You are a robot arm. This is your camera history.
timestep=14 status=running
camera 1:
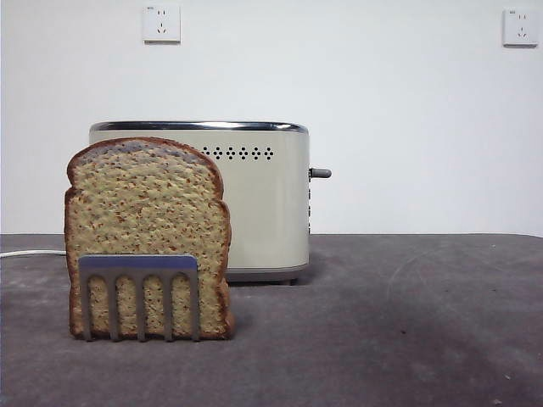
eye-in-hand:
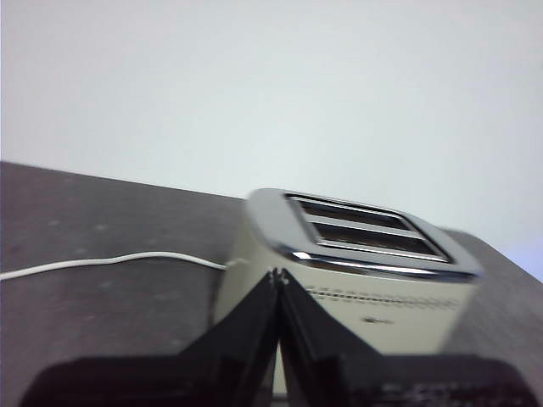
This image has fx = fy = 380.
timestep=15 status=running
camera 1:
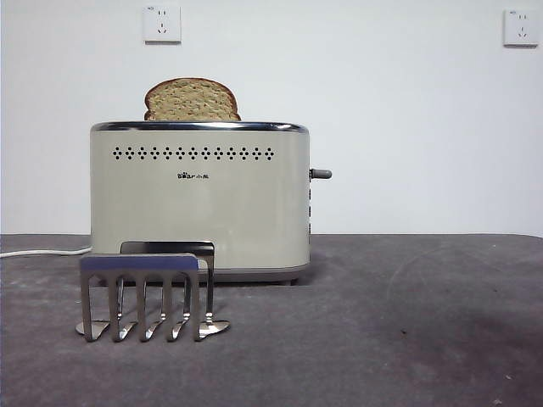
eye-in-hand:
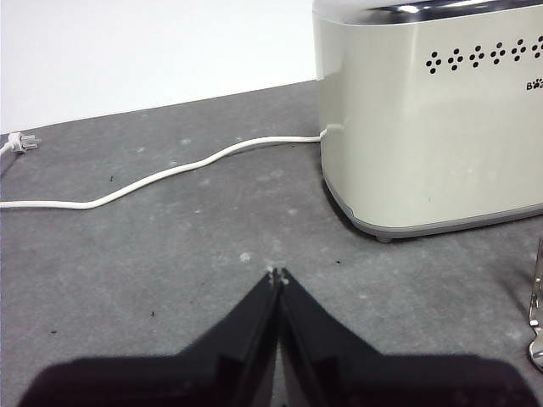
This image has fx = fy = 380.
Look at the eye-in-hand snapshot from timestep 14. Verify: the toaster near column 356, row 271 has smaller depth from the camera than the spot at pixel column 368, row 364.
no

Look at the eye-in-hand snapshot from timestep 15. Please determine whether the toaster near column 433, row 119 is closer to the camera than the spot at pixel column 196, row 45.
yes

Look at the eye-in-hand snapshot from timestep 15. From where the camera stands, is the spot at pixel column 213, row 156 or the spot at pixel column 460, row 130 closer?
the spot at pixel column 460, row 130

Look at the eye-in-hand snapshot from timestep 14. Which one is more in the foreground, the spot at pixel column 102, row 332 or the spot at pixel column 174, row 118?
the spot at pixel column 102, row 332

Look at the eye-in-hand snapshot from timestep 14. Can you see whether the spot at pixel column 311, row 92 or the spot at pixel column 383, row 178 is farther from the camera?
the spot at pixel column 383, row 178

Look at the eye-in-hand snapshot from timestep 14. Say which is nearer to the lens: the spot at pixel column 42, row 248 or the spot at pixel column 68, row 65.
the spot at pixel column 42, row 248

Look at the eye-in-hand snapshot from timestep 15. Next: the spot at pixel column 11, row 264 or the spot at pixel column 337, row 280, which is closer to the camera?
the spot at pixel column 337, row 280

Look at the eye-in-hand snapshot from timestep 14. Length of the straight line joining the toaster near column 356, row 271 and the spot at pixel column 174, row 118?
about 0.563 meters

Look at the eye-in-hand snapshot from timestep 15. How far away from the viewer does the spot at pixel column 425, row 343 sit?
about 0.240 meters

